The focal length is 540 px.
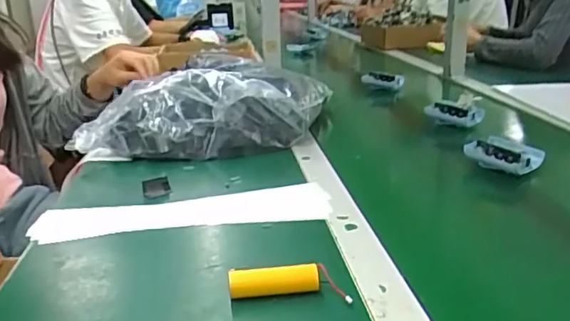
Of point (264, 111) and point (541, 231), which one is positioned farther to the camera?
point (541, 231)

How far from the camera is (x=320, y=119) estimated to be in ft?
3.281

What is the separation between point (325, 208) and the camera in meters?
0.613

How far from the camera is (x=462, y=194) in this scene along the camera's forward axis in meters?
1.333

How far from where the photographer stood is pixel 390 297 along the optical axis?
1.419 ft

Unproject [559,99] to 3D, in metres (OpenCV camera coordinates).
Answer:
(0.648, -0.144, 1.282)

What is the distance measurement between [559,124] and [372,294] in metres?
1.092

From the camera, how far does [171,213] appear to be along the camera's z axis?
0.626 m

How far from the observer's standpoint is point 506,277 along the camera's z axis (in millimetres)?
1374

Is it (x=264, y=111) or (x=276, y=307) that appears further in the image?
(x=264, y=111)

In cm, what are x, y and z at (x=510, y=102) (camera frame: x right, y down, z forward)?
(53.5, -13.8, 128.8)

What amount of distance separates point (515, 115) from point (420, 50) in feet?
2.334

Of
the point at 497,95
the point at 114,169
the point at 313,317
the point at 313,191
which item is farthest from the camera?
the point at 497,95

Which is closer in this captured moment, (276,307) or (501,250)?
(276,307)

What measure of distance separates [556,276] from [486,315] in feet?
0.643

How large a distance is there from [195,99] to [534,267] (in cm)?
99.7

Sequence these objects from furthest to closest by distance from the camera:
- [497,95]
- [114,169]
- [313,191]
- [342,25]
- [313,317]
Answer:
[342,25]
[497,95]
[114,169]
[313,191]
[313,317]

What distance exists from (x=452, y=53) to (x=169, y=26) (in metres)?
1.352

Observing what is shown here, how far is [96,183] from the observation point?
29.04 inches

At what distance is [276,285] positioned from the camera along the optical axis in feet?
1.429

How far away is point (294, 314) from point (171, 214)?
25.4 cm

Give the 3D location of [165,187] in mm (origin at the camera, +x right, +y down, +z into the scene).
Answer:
(-144, 32, 655)

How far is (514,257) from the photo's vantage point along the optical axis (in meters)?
1.370
